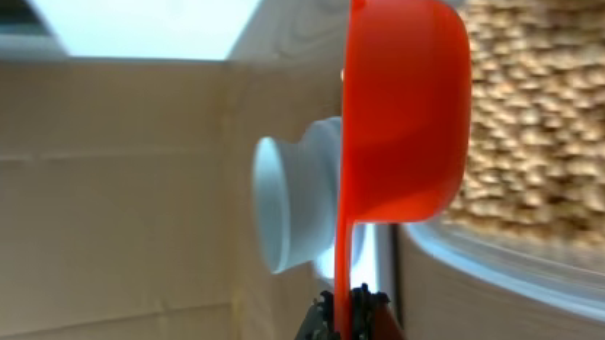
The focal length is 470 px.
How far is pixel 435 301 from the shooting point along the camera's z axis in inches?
12.65

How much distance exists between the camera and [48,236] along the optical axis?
3.557 feet

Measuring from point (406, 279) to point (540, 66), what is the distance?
235 millimetres

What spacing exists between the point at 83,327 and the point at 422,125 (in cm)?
119.5

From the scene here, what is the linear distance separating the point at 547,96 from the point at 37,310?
1.190 meters

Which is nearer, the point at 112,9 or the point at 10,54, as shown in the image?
the point at 112,9

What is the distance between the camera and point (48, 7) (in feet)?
2.672

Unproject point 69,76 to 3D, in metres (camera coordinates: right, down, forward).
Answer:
(-0.520, -0.210, 1.093)

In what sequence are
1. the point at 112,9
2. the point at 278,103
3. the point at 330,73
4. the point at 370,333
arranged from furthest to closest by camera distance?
the point at 112,9 → the point at 278,103 → the point at 330,73 → the point at 370,333

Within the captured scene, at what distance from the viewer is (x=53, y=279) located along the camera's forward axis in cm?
108.8

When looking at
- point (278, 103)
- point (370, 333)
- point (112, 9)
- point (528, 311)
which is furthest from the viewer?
point (112, 9)

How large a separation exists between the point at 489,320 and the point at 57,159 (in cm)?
105.5

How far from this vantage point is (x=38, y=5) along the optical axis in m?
0.807

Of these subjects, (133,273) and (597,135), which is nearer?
(597,135)

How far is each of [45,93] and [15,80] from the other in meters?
0.065

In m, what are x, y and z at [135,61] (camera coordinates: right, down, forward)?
(-0.386, -0.253, 1.131)

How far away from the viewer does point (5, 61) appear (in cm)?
106.3

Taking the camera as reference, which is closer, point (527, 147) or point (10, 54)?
point (527, 147)

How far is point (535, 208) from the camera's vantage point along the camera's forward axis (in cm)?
16.0

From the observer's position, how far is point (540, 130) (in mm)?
159

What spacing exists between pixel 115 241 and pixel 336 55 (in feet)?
2.762

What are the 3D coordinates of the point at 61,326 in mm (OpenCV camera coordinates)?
(-538, 352, 1095)

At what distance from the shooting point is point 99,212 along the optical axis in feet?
3.640
